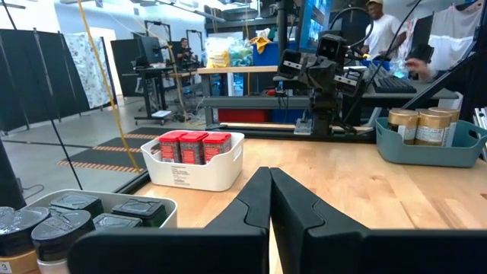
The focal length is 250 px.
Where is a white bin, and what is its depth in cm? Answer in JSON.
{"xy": [211, 177], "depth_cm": 47.3}
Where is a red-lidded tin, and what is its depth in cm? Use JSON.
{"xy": [170, 139], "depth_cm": 54.2}
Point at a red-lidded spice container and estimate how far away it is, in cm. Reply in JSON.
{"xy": [192, 139], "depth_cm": 53.2}
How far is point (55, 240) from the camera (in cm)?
20.4
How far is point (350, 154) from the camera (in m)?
0.640
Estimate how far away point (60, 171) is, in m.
2.650
